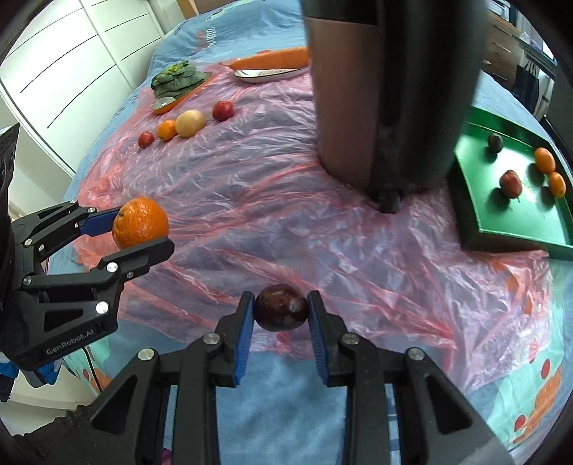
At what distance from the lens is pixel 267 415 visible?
0.131 meters

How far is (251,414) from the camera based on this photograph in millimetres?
133

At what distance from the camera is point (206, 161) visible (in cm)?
25.6

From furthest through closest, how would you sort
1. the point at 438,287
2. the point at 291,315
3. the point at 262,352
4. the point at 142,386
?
the point at 262,352
the point at 438,287
the point at 291,315
the point at 142,386

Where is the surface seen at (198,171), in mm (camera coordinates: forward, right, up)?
(252, -102, 85)

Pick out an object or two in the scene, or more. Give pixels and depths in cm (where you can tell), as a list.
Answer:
- dark purple plum (281,307): 10.5 cm
- red fruit (510,183)
- green tray (476,211)

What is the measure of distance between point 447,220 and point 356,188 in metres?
0.094

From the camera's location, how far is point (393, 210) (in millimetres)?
168

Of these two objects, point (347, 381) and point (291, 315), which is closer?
point (347, 381)

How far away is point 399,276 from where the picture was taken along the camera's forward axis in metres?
0.143

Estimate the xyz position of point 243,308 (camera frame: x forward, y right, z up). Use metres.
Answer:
(0.101, -0.018, -0.033)

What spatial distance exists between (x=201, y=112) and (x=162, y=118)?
0.398ft

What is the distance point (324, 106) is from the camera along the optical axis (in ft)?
0.513

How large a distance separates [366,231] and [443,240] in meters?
0.071

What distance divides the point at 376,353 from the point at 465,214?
6.27 inches

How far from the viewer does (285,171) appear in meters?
0.220

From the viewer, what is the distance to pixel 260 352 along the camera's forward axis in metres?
0.152

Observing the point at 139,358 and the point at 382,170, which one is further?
the point at 382,170
